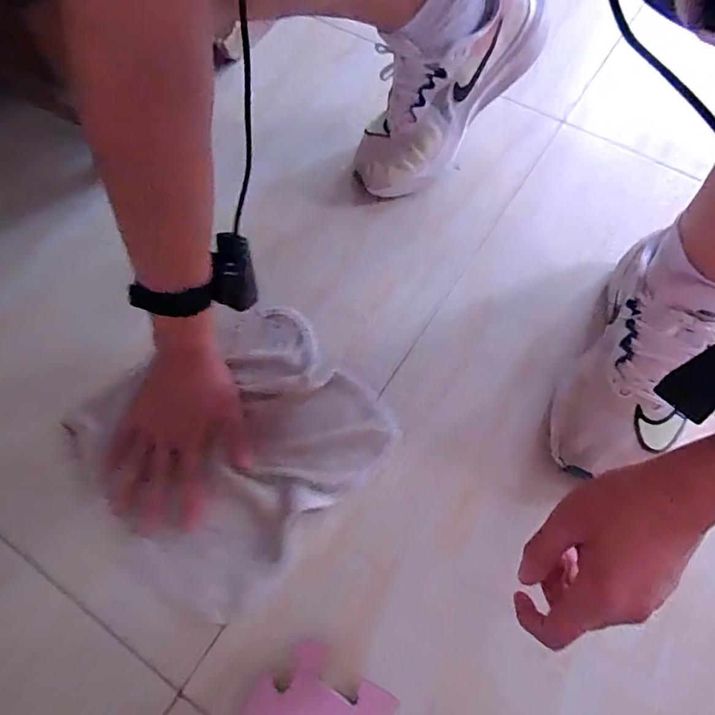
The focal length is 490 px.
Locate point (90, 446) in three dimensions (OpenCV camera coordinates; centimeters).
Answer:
(-27.1, 9.1, 49.7)

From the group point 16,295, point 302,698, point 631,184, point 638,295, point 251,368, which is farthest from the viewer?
point 631,184

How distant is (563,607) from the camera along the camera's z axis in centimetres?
30.4

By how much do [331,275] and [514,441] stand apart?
279mm

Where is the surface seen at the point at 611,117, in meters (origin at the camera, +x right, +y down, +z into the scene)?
(0.373, -0.352, 0.718)

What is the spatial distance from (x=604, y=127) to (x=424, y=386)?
0.507 metres

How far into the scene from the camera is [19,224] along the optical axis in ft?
2.131

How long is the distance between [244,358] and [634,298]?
39.4 cm

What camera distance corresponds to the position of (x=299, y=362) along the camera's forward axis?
0.535 m

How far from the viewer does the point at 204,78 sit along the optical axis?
318 mm

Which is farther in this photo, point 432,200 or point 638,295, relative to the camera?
point 432,200

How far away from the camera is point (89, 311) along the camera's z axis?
0.594 m

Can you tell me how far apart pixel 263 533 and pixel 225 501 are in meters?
0.049

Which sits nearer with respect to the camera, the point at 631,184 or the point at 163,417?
the point at 163,417

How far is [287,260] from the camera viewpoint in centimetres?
59.2

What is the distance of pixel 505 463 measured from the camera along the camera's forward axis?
0.495m

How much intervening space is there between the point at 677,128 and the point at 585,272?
0.295m

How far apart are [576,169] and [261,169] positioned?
1.376ft

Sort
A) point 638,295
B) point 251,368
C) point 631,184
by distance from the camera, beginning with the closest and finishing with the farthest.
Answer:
point 638,295, point 251,368, point 631,184

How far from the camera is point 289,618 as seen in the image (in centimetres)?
43.3

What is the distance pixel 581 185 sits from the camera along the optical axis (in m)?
0.649

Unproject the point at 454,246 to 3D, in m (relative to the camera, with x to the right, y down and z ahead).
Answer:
(0.120, -0.137, 0.606)

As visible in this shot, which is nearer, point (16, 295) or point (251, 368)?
point (251, 368)
